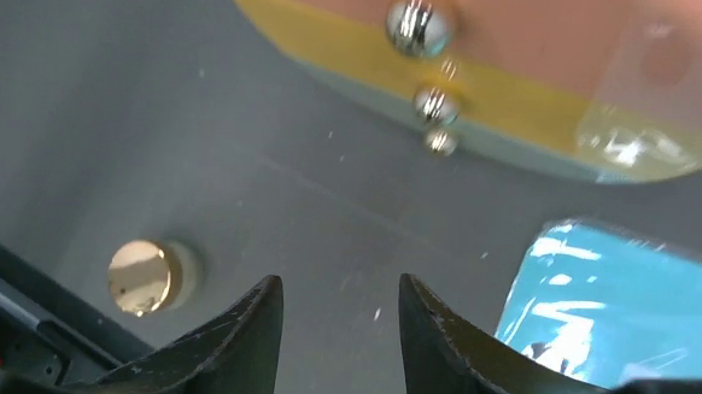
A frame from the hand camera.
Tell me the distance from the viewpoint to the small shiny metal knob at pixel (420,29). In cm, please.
14.4

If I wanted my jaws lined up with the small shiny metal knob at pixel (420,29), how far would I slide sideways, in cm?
2.5 right

